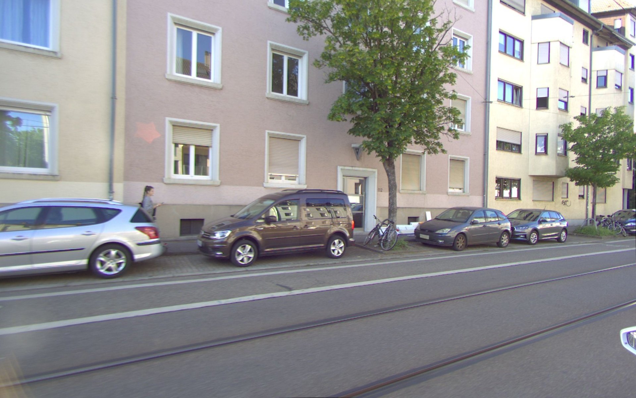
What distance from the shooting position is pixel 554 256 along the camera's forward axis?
9.59 metres

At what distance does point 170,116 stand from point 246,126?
2.48m

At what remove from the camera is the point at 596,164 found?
18110mm

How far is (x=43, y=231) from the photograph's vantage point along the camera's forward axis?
5.82m

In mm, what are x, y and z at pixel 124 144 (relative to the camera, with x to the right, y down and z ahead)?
(-5826, -1617, 9676)

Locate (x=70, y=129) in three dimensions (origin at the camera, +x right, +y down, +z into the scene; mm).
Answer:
(-6930, -1902, 9032)

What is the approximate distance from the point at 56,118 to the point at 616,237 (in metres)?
23.6

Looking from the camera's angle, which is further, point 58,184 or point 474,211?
point 474,211

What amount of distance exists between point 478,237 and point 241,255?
879 cm

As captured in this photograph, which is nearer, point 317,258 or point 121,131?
point 317,258

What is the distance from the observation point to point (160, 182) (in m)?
10.2

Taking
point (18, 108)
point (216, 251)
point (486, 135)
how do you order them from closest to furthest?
point (216, 251) < point (18, 108) < point (486, 135)

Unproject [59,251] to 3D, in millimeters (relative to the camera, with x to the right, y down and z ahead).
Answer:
(-4760, 877, 5955)

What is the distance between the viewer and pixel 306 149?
12.7 m

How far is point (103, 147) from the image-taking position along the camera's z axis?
9.42 m

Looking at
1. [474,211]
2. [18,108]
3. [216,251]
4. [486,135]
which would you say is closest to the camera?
[216,251]

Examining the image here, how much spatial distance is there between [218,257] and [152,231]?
1862 millimetres

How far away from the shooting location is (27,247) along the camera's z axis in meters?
5.70

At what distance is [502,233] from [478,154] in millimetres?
6720

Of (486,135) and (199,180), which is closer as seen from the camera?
(199,180)

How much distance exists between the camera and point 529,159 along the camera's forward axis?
20338 millimetres

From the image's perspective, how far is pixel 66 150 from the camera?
29.6ft

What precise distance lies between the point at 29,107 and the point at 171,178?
12.6 feet
